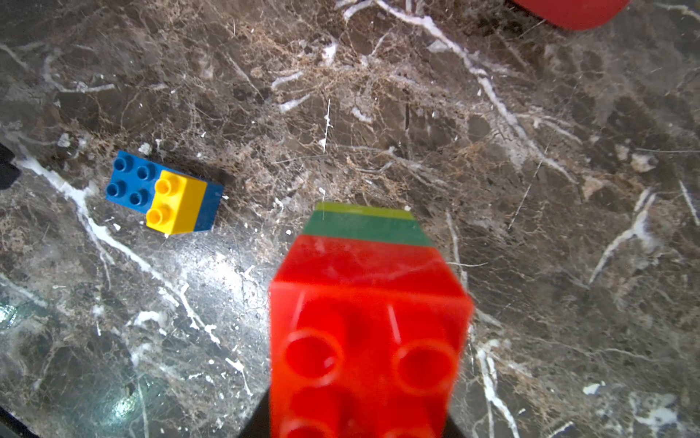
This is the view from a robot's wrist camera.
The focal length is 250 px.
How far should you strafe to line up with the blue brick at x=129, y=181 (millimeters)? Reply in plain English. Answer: The left/right displacement of the blue brick at x=129, y=181 relative to the tool tip is 145 mm left.
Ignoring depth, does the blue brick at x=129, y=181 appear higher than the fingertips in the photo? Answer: Yes.
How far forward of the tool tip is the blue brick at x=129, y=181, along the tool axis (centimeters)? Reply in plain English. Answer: Along where the gripper points, the separation between its tips and the blue brick at x=129, y=181 is 8.9 cm.
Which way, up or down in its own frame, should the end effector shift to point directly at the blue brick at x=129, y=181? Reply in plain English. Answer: In the tool frame, pointing straight at the blue brick at x=129, y=181 requires the gripper to move up.
